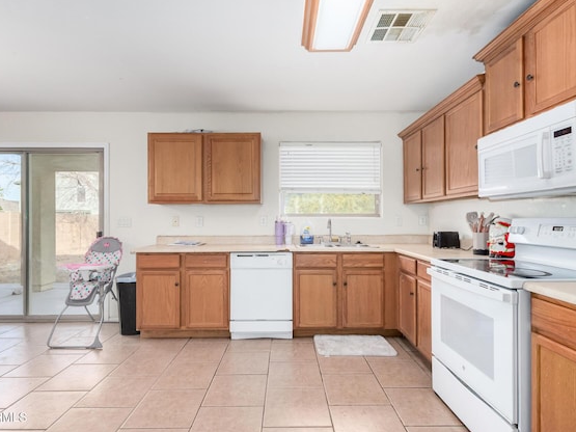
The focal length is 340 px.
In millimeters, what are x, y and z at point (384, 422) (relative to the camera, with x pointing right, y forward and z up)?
(551, 1953, -1177)

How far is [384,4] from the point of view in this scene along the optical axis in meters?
1.98

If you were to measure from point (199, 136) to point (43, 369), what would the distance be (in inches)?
95.9

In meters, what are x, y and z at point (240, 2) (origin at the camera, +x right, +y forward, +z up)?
(-0.28, 1.97, 1.24)

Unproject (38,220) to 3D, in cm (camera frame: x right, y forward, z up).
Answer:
(-292, 396, -5)

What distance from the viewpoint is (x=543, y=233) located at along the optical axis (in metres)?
2.01

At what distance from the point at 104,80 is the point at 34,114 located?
1552 mm

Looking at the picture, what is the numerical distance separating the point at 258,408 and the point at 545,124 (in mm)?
2215

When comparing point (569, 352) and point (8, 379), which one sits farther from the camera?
point (8, 379)

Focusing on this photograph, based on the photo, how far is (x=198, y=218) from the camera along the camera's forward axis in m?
3.93

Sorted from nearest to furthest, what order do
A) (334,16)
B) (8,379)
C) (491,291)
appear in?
(491,291) → (334,16) → (8,379)

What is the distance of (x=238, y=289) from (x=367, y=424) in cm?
170

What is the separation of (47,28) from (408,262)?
3191mm

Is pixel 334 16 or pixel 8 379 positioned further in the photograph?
pixel 8 379

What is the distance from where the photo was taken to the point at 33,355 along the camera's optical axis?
2893 mm

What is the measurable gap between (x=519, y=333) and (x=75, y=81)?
12.3 feet

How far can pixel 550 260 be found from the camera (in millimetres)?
1936

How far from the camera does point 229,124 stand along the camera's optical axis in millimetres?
3946

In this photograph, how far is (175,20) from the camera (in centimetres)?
214

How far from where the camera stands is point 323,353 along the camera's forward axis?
2.91 meters

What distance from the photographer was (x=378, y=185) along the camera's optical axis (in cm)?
398

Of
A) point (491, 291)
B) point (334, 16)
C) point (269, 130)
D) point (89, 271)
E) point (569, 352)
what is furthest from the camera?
point (269, 130)

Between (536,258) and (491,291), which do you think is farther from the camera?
(536,258)
